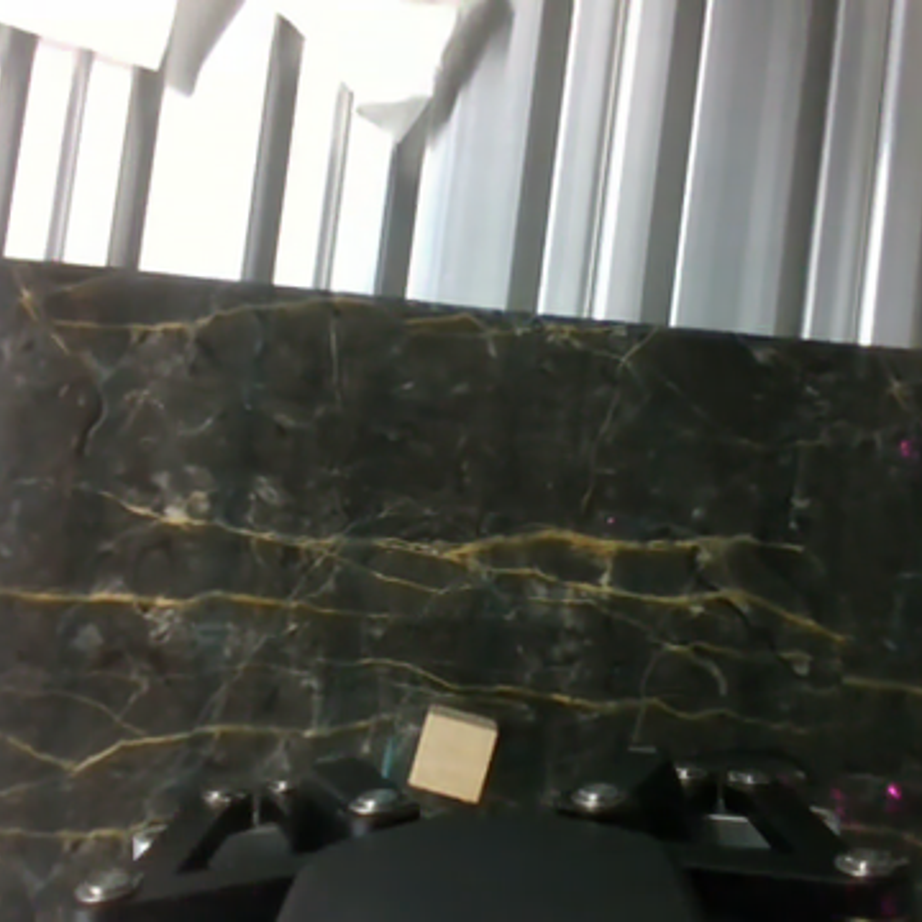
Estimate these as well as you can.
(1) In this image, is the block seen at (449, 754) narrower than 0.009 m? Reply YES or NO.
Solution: NO
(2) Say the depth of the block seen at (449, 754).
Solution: Roughly 31.8 cm.
